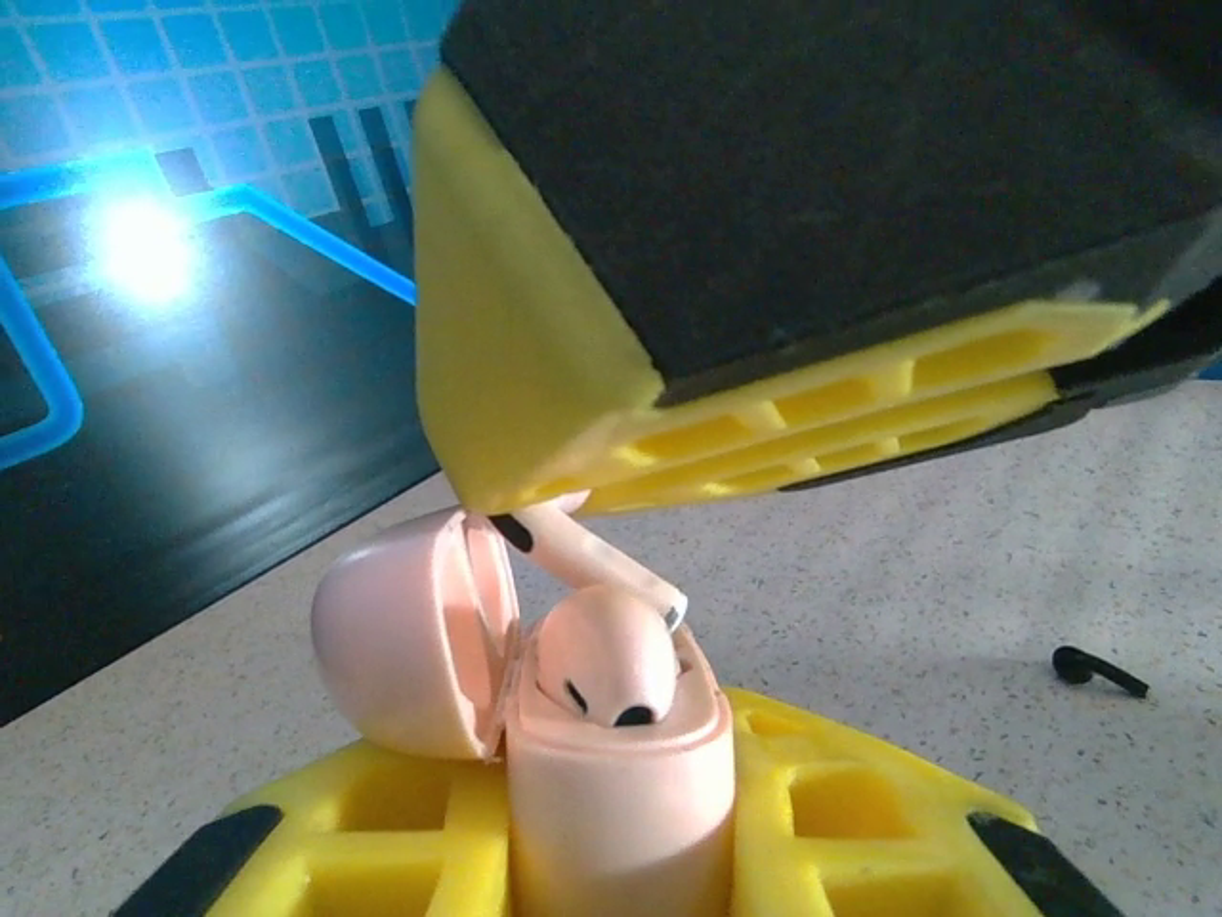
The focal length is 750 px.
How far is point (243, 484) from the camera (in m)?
0.54
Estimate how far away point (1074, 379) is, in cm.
7.5
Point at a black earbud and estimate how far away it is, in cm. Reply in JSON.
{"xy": [1075, 667], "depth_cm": 29.1}
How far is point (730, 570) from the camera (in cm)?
41.9
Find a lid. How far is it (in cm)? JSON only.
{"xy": [413, 621], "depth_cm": 5.9}
